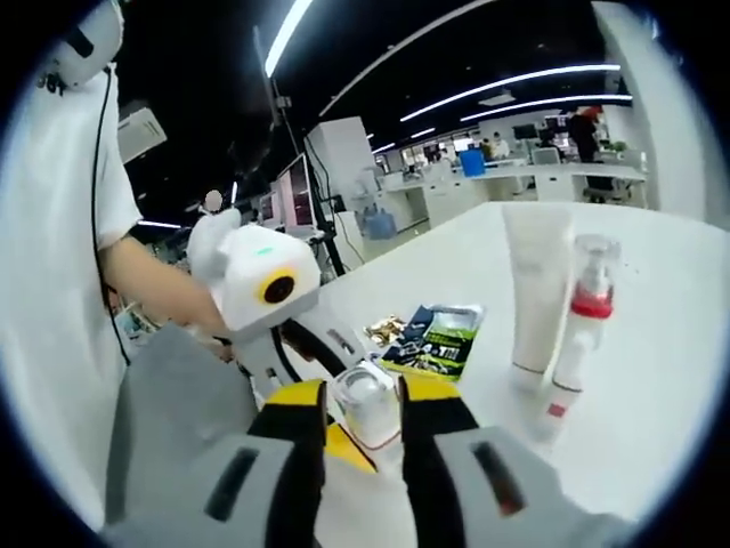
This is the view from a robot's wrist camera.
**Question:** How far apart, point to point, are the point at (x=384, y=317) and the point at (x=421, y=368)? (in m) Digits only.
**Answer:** 0.153

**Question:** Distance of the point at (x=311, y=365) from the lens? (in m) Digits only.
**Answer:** 0.357

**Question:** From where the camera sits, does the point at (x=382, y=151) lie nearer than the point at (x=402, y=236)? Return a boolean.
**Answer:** False

